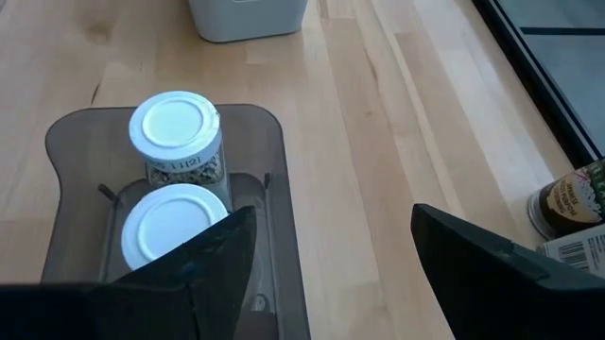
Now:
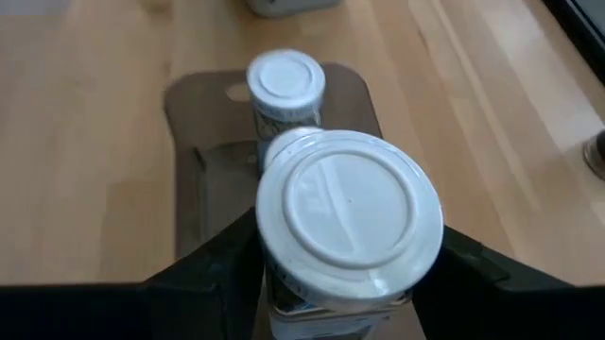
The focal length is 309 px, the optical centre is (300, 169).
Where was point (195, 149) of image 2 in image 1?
[101, 186]
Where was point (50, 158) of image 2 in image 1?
out of view
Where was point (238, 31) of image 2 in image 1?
[180, 56]
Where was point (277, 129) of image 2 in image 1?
[167, 178]
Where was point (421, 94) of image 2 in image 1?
[366, 134]
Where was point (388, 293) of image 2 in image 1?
moved
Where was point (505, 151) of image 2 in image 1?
[448, 199]
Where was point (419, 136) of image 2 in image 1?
[359, 179]
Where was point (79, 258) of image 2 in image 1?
out of view
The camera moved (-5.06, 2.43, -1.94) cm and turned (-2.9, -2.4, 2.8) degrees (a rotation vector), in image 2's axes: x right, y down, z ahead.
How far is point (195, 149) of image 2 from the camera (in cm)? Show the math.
Match in image 1: (101, 186)
Lens distortion: small
Corrected for the turn = (101, 186) rotated by (2.9, 2.4, -2.8) degrees = (120, 179)
Disparity in x = 120 - 195 = -75 px
Pixels from centre = 120 - 300 = -180 px
Depth = (focal length * move right - pixels from centre * move ahead) / disparity = (309 * (-5.06) - (-180) * (-1.94)) / (-75) = (-1563.54 - 349.2) / (-75) = -1912.74 / (-75) = 25.5 cm
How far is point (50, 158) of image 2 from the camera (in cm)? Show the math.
Match in image 1: out of view, so can't triangulate
Depth by eye ≈ 26.1 cm
